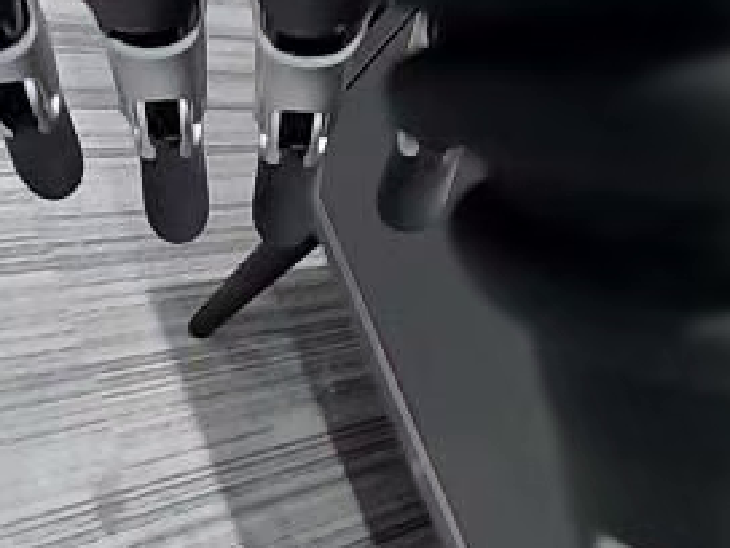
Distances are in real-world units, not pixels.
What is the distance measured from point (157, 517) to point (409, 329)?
27.7cm

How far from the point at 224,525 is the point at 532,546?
296mm

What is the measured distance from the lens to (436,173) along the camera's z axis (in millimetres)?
136

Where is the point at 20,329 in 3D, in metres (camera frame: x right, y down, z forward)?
(-0.272, 0.044, 0.622)

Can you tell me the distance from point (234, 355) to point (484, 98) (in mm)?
698

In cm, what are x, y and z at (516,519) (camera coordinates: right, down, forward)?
(8.3, 13.7, 45.7)

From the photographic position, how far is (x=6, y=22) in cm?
10.0

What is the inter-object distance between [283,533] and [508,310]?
666 millimetres

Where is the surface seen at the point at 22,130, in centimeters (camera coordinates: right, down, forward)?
(-5.6, -2.4, 13.3)

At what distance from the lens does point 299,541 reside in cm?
69.4

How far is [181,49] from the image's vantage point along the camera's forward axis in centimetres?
12.1

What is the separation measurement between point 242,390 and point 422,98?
684 mm

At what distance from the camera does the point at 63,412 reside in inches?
24.09

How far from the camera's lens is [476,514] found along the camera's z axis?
18.71 inches

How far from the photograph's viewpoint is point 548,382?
2.61 inches

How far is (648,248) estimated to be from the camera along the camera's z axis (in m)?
0.05

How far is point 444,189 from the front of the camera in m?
0.14
